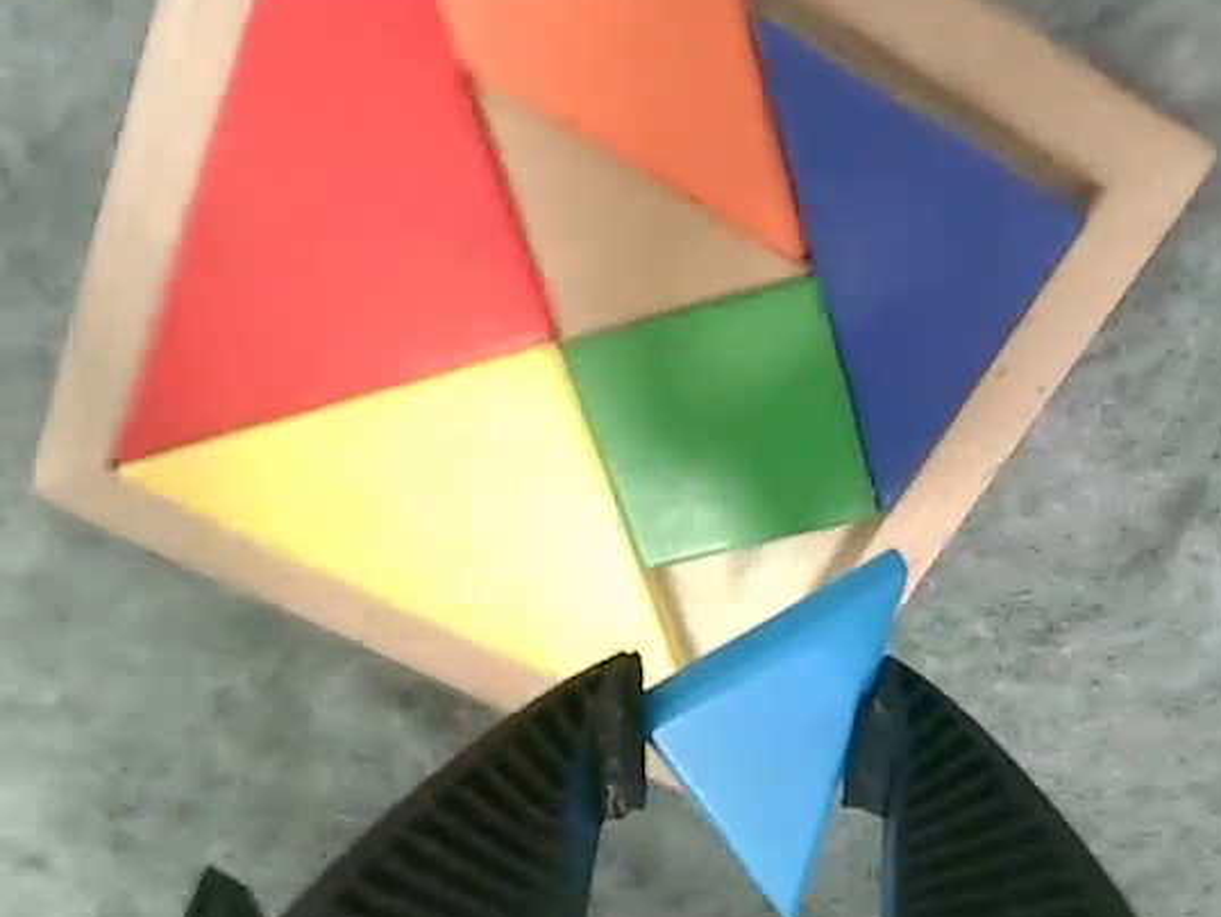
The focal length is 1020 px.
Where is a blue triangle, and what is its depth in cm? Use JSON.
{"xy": [750, 725], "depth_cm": 11.5}
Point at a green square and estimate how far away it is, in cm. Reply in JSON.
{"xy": [718, 407], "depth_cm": 14.5}
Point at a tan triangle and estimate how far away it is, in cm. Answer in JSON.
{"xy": [627, 253], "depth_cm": 13.7}
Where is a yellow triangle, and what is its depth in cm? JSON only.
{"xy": [445, 495], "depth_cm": 15.2}
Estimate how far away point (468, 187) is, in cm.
13.3
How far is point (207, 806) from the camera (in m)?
0.197
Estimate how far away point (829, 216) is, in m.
0.133
